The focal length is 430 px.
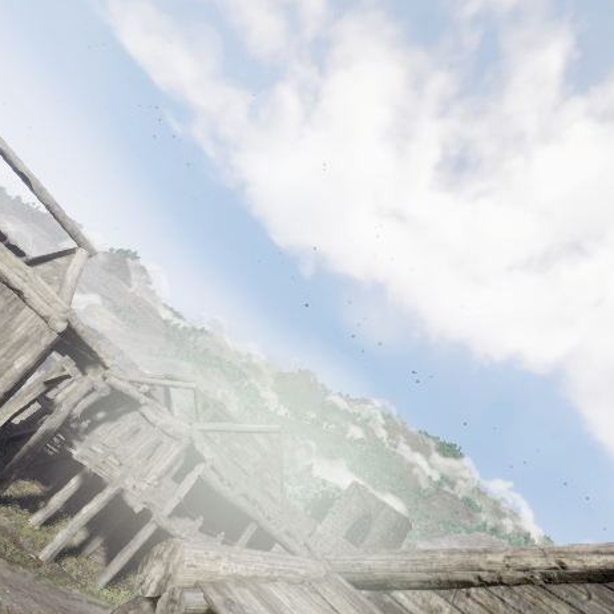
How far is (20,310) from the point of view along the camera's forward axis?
46.5ft

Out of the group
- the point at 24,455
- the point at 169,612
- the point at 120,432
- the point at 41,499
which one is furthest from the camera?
the point at 120,432

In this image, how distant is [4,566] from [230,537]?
38.5 feet

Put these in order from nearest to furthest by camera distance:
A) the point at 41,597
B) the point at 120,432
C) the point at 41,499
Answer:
the point at 41,597 → the point at 41,499 → the point at 120,432

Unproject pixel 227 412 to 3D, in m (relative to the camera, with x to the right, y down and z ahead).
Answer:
(-7.73, 11.03, 43.27)

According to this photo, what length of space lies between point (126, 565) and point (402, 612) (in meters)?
17.0

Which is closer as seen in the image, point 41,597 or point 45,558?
point 41,597

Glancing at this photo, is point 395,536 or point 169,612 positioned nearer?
point 169,612

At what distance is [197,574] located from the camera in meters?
3.36

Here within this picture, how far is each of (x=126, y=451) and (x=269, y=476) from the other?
23.5 ft

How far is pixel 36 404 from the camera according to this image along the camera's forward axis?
27.9 m

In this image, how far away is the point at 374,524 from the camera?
106 ft

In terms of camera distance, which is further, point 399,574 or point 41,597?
point 41,597

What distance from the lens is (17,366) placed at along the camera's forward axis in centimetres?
1417

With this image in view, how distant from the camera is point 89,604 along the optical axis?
12.4 metres

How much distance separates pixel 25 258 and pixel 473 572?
21824mm

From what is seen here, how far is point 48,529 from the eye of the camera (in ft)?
52.5

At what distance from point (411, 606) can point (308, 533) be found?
34.2m

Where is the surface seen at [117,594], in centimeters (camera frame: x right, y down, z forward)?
(-677, 1052, 1523)

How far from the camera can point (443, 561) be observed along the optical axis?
453 cm

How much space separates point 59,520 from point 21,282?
913cm

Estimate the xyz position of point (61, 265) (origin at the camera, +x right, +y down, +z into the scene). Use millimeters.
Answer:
(-9737, -1485, 18725)

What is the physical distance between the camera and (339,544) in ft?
105
